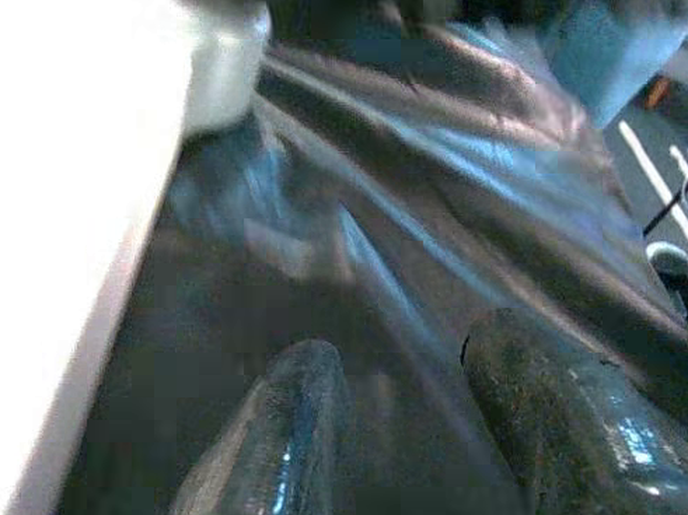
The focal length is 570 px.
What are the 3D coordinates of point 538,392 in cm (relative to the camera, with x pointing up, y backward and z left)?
(-1.7, -7.2, -2.5)

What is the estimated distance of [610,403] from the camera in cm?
6.4

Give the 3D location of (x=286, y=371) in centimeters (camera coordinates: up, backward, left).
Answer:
(-1.6, -8.1, 0.8)

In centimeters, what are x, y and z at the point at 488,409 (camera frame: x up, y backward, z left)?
(-2.4, -8.8, -2.3)

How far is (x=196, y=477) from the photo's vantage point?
0.211 ft

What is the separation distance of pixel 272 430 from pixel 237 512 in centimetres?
1.2

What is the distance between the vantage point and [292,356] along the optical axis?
0.09 metres

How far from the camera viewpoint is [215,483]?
0.201 feet

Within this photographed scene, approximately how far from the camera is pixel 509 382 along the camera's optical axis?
0.263 feet

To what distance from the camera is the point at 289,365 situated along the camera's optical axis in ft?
0.27

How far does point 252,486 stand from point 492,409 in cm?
4.2

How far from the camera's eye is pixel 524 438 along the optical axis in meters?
0.07

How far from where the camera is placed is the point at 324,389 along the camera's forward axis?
0.08 meters

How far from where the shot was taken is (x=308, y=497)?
0.06 metres
